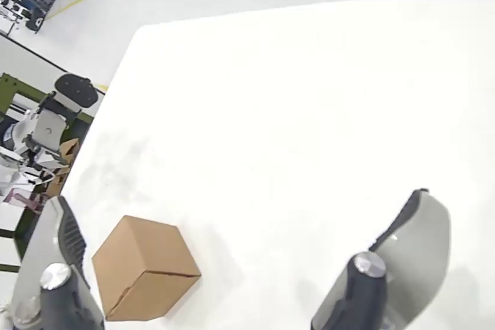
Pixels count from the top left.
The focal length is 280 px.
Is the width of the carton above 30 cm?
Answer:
No.
